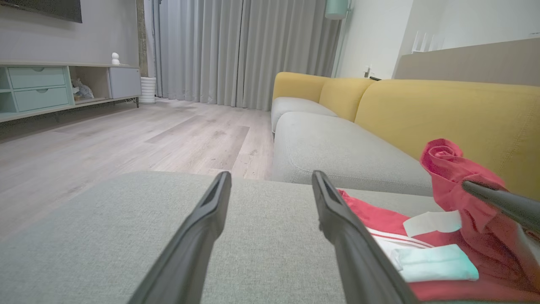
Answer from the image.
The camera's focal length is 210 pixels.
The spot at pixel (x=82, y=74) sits 1.99 meters from the camera.
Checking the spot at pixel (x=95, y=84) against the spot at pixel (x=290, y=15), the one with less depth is the spot at pixel (x=95, y=84).
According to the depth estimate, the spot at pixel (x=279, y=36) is 3.24 meters from the camera.
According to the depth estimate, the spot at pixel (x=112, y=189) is 0.35 meters from the camera.
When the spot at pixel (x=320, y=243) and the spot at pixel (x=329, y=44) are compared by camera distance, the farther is the spot at pixel (x=329, y=44).
